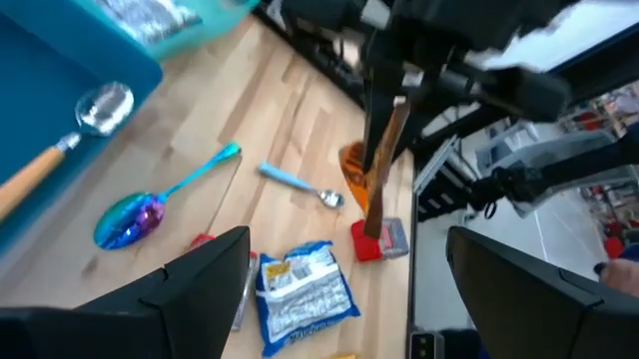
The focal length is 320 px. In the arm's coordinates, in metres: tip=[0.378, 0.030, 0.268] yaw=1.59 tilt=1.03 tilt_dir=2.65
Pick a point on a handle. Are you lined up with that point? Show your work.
Handle: at (270, 170)
Where the gripper would land if lowered vertically: (144, 313)
Gap right in the image ≈ 0.115 m
Gap up in the image ≈ 0.197 m
Image right, in the arm's axes = (cos(yaw), sin(yaw)) = (cos(1.59), sin(1.59)) = (-0.019, 1.000)
Image up, in the arm's axes = (-sin(yaw), cos(yaw)) = (-1.000, -0.019)
Move = gap right * image right + gap up * image up = 0.115 * (-0.019, 1.000) + 0.197 * (-1.000, -0.019) = (-0.199, 0.111) m
Target = tip + move = (0.378, 0.030) + (-0.199, 0.111) = (0.179, 0.141) m
Length of the move = sqrt((-0.199)^2 + 0.111^2) = 0.228 m
Lined up (within 0.02 m)? 0.228 >= 0.02, so no
